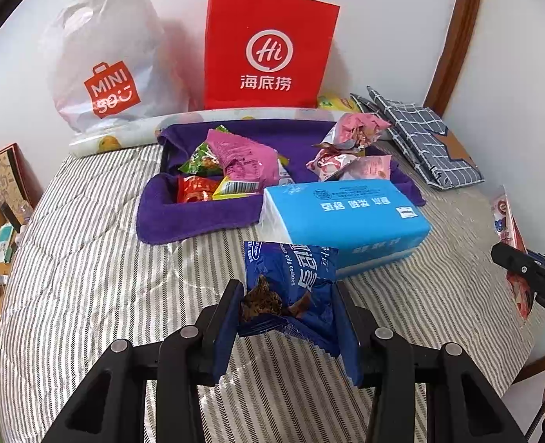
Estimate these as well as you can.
* **depth to pixel (137,78):** 295 mm
* **line length pixel (137,78) to pixel (304,273):** 393 mm
* **pixel (202,346) or pixel (199,277) in front:** Pixel (202,346)
* **camera proximity pixel (326,237) vs pixel (255,269):** Pixel (255,269)
* **pixel (304,273) z-depth:** 114 mm
